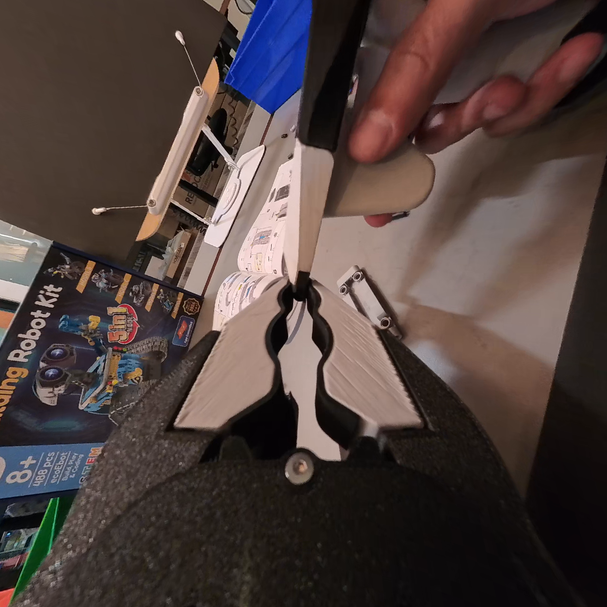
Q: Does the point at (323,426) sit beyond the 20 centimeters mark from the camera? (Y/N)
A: N
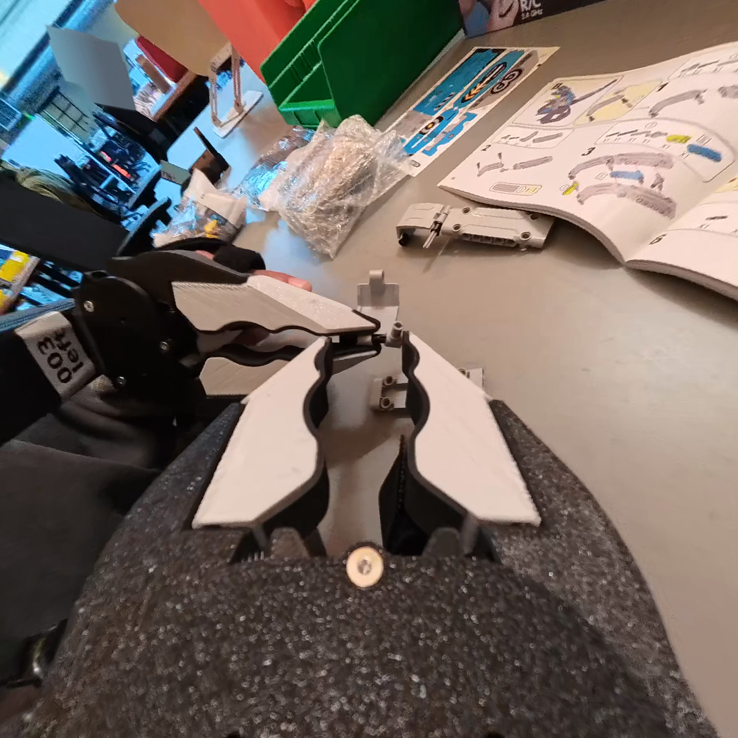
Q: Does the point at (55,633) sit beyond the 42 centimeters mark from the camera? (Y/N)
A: N
